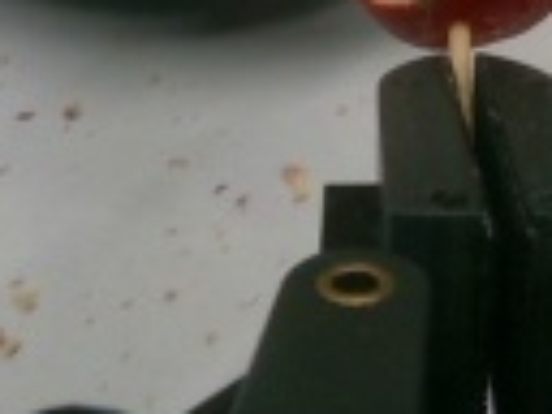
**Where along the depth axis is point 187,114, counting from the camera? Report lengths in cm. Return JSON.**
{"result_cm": 18.5}

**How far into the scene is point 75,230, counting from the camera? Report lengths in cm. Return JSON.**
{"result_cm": 17.3}

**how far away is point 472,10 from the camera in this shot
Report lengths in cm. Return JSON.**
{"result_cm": 9.1}

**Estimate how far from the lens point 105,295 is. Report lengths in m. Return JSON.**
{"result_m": 0.167}

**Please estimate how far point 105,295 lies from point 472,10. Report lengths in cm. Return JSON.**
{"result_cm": 9.6}

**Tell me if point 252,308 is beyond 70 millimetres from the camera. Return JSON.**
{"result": true}

